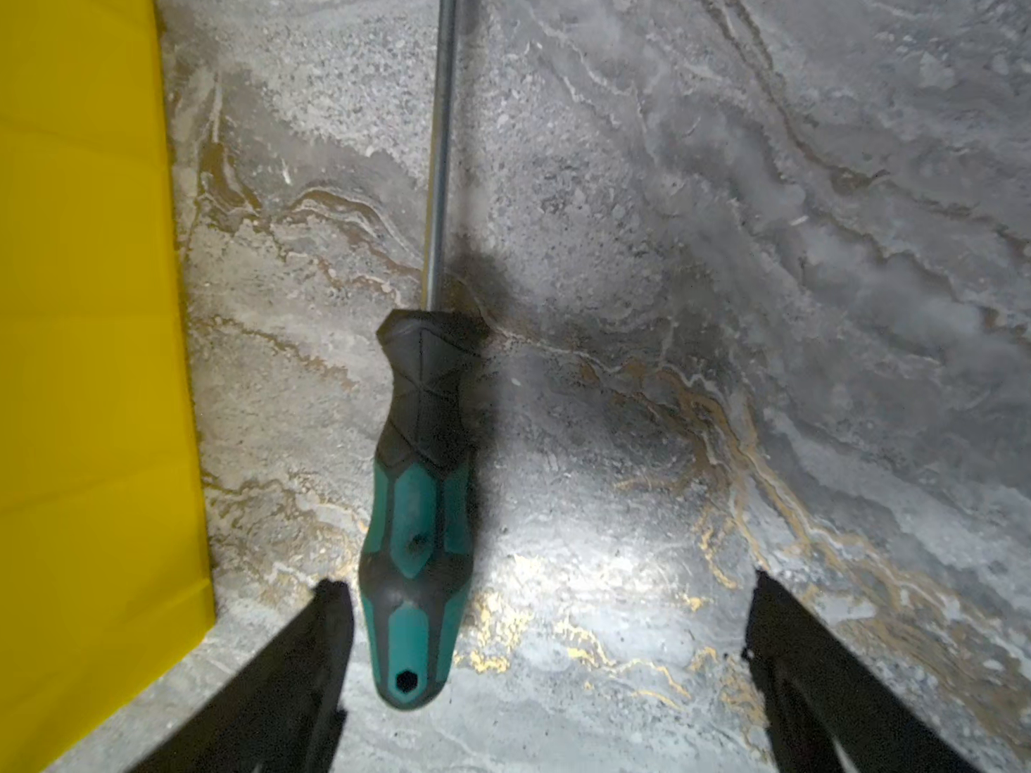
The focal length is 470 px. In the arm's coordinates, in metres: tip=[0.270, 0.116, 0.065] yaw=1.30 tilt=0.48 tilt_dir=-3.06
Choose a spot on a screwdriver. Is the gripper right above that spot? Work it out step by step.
Screwdriver: at (419, 539)
Going straight down, the gripper lands at: (584, 504)
Error right in the image: about -0.042 m
Error up in the image: about -0.001 m
Image right, in the arm's axes = (cos(yaw), sin(yaw)) = (cos(1.30), sin(1.30)) = (0.267, 0.964)
Image up, in the arm's axes = (-sin(yaw), cos(yaw)) = (-0.964, 0.267)
Move = error right * image right + error up * image up = -0.042 * (0.267, 0.964) + (-0.001) * (-0.964, 0.267) = (-0.010, -0.041) m
Goal = tip + move = (0.270, 0.116) + (-0.010, -0.041) = (0.260, 0.075) m
Distance to move = sqrt((-0.010)^2 + (-0.041)^2) = 0.042 m
Lined up (within 0.02 m)? 0.042 >= 0.02, so no
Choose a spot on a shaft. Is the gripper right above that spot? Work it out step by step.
Shaft: at (438, 184)
Going straight down, the gripper lands at: (584, 504)
Error right in the image: about -0.042 m
Error up in the image: about 0.093 m
Image right, in the arm's axes = (cos(yaw), sin(yaw)) = (cos(1.30), sin(1.30)) = (0.267, 0.964)
Image up, in the arm's axes = (-sin(yaw), cos(yaw)) = (-0.964, 0.267)
Move = error right * image right + error up * image up = -0.042 * (0.267, 0.964) + 0.093 * (-0.964, 0.267) = (-0.101, -0.016) m
Goal = tip + move = (0.270, 0.116) + (-0.101, -0.016) = (0.169, 0.100) m
Distance to move = sqrt((-0.101)^2 + (-0.016)^2) = 0.102 m
Lined up (within 0.02 m)? 0.102 >= 0.02, so no
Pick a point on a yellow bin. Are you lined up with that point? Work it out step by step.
Yellow bin: at (58, 601)
Going straight down, the gripper lands at: (584, 504)
Error right in the image: about -0.134 m
Error up in the image: about -0.014 m
Image right, in the arm's axes = (cos(yaw), sin(yaw)) = (cos(1.30), sin(1.30)) = (0.267, 0.964)
Image up, in the arm's axes = (-sin(yaw), cos(yaw)) = (-0.964, 0.267)
Move = error right * image right + error up * image up = -0.134 * (0.267, 0.964) + (-0.014) * (-0.964, 0.267) = (-0.022, -0.133) m
Goal = tip + move = (0.270, 0.116) + (-0.022, -0.133) = (0.248, -0.017) m
Distance to move = sqrt((-0.022)^2 + (-0.133)^2) = 0.135 m
Lined up (within 0.02 m)? 0.135 >= 0.02, so no
